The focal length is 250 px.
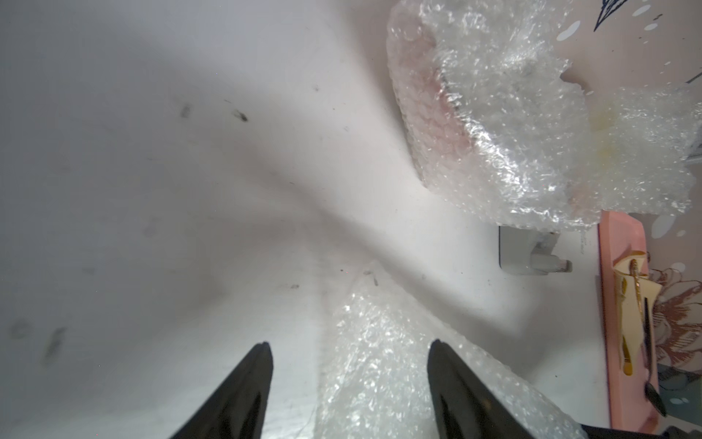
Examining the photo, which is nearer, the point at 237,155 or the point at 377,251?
the point at 237,155

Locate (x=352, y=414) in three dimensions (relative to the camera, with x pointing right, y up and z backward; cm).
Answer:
(0.2, -10.9, -14.3)

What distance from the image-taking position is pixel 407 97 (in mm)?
140

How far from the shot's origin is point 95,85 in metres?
0.097

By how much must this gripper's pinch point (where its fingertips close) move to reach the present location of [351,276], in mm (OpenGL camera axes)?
(1, 15, -57)

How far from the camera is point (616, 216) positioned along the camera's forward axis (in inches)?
18.04

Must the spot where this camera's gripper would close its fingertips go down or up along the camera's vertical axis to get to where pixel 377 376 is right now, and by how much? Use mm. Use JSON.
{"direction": "down", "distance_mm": 44}

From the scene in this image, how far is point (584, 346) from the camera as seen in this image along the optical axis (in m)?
0.346

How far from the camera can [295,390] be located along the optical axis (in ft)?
0.424

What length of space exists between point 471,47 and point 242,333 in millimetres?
169

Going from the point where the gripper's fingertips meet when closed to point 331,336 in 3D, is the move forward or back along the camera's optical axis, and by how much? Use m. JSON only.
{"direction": "forward", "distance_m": 0.047}

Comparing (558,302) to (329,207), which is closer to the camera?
(329,207)

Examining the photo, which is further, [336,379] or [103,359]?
[336,379]

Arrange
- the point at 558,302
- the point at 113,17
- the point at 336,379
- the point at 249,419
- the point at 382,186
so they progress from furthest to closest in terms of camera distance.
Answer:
the point at 558,302
the point at 382,186
the point at 336,379
the point at 113,17
the point at 249,419

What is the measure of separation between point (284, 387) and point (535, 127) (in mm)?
187

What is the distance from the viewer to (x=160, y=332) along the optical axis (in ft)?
0.335

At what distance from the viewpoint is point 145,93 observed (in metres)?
0.105

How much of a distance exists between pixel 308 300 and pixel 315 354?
2.8cm

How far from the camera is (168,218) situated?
0.348ft

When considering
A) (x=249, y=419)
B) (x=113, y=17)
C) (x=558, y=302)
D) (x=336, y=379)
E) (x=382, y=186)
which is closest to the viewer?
(x=249, y=419)

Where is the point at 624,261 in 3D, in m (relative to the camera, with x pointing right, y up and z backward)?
(0.523, -0.082, -0.465)

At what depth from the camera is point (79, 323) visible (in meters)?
0.090

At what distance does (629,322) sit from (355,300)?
21.53 inches

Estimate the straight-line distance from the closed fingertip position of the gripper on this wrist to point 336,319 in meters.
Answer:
0.050

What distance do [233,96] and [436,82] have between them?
4.00 inches

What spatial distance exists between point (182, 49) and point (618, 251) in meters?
0.704

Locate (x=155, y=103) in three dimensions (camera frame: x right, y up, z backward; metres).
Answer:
(-0.084, 0.045, -0.107)
